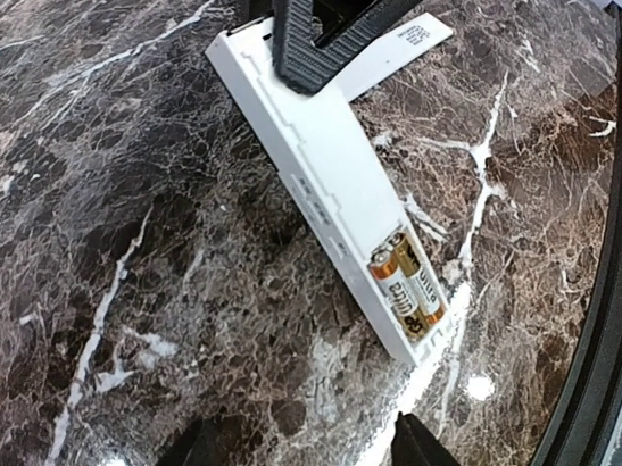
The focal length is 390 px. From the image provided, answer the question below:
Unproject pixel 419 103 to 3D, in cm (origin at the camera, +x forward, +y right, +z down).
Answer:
(23.7, 7.0, -8.3)

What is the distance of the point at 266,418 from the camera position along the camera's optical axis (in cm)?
15.9

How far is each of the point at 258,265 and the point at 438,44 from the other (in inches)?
8.54

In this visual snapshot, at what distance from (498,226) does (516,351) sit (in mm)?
73

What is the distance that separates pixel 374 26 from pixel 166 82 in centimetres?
14.7

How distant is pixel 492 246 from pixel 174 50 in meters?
0.232

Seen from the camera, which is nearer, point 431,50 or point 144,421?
point 144,421

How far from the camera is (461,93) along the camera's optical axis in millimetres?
247

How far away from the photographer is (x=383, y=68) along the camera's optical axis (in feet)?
0.788

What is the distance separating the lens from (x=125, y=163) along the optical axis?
0.193m

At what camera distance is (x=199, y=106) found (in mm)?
212

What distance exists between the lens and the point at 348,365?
0.172 meters

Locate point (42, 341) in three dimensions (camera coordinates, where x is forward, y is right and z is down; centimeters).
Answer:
(15.3, -12.9, 5.3)

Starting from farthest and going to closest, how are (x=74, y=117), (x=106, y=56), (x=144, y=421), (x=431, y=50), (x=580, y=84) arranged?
1. (x=580, y=84)
2. (x=431, y=50)
3. (x=106, y=56)
4. (x=74, y=117)
5. (x=144, y=421)

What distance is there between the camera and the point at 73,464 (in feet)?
0.442

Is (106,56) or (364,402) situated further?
(106,56)

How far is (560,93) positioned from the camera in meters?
0.272
